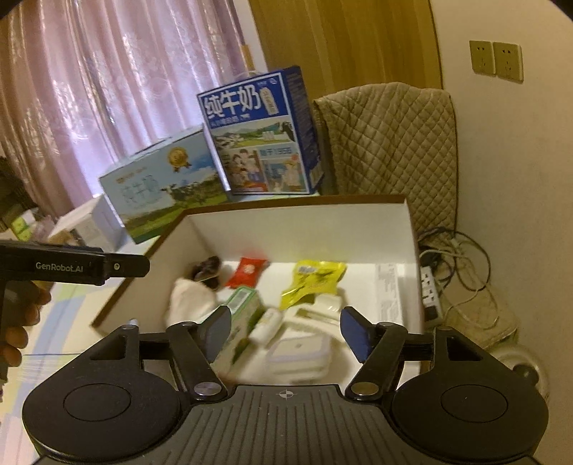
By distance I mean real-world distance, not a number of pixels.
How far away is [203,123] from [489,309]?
2.914 ft

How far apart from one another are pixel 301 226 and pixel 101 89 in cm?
152.3

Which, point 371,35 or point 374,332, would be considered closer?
point 374,332

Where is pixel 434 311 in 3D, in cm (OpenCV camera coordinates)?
(37.8, 16.0, 59.2)

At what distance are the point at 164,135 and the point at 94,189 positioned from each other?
60.8 centimetres

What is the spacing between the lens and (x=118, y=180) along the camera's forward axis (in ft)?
1.68

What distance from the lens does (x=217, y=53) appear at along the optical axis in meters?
1.08

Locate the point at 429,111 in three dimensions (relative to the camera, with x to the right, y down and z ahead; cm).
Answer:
(39.6, -37.4, 58.9)

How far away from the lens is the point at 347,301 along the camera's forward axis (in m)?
0.35

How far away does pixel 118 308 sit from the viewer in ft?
0.96

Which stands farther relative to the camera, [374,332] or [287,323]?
[287,323]

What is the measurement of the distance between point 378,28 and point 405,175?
1.396 feet

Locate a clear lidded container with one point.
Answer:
(299, 354)

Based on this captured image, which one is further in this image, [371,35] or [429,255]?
[429,255]

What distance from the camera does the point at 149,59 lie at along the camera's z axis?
1.05 metres

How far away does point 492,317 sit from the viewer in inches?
21.69

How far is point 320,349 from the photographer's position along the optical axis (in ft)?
0.82

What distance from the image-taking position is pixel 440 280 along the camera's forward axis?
0.71 meters

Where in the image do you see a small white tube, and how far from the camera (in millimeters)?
(267, 324), 322 millimeters
